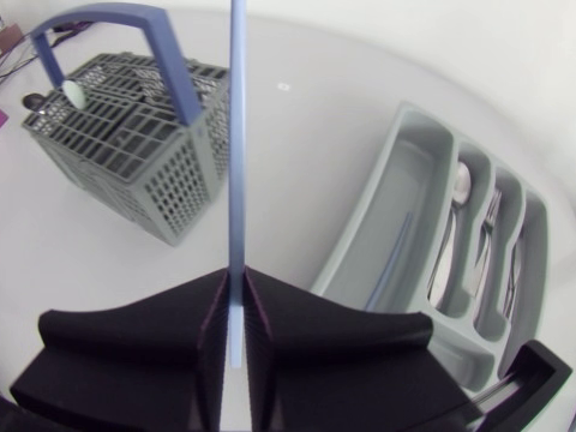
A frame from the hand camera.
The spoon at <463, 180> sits 30.7 centimetres from the camera.
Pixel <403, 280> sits 25.1 centimetres from the camera.
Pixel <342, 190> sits 31.3 centimetres from the camera.
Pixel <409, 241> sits 28.3 centimetres from the camera.
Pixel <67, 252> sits 24.4 centimetres from the camera.
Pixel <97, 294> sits 22.8 centimetres from the camera.
